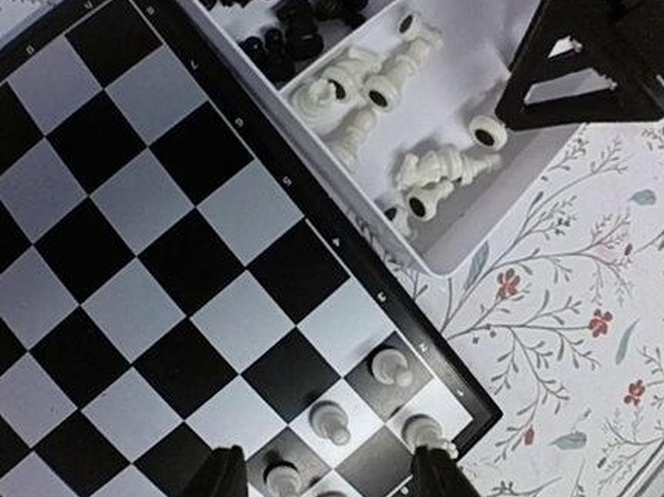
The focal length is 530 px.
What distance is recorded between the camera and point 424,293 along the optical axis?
0.25 m

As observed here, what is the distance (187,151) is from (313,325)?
89 mm

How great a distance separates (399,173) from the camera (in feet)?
0.79

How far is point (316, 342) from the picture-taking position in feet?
0.73

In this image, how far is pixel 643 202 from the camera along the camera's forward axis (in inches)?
11.31

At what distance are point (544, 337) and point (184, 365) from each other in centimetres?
18.8

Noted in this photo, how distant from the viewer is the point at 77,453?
0.648 ft

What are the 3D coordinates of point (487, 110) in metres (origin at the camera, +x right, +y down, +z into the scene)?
(0.080, -0.070, 0.253)

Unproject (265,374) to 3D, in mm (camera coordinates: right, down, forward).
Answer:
(-28, 53, 217)

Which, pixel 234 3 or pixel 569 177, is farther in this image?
pixel 569 177

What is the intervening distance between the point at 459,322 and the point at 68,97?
209 mm

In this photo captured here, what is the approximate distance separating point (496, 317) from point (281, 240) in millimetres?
122

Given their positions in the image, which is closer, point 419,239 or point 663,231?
point 419,239

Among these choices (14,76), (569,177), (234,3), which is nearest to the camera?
(14,76)

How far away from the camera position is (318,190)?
22.0 cm

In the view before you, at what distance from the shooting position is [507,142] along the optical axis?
0.849ft

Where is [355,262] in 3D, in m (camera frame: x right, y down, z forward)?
(0.010, 0.006, 0.225)

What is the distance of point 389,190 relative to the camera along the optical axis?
0.790ft

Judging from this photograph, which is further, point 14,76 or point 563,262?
point 563,262

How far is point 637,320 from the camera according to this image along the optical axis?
0.29 meters

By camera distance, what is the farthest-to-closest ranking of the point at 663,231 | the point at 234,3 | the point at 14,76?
the point at 663,231 > the point at 234,3 > the point at 14,76

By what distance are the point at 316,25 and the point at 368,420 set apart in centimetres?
18.3

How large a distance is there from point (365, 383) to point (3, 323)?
6.22 inches
